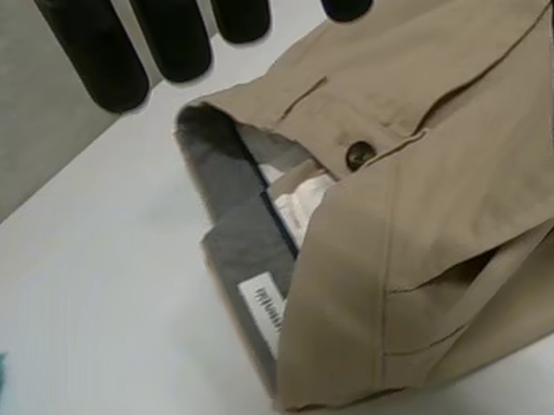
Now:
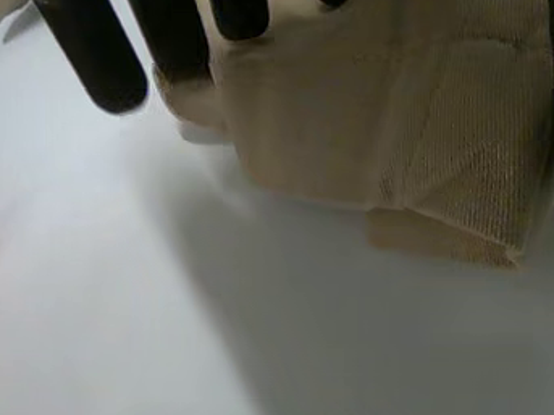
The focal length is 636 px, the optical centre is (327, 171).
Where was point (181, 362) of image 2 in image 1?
out of view
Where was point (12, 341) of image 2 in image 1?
out of view
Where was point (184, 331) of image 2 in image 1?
out of view
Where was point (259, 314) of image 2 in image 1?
out of view
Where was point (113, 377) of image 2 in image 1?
out of view
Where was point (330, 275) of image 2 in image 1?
out of view
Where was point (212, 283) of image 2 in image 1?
out of view
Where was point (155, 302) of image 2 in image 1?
out of view
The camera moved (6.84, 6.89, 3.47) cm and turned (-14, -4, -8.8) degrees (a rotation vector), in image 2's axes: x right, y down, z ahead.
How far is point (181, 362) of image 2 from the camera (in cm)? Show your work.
In image 1: out of view, so can't triangulate
Estimated depth ≈ 15.8 cm
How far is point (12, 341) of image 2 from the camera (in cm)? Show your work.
In image 1: out of view, so can't triangulate
Estimated depth ≈ 18.7 cm
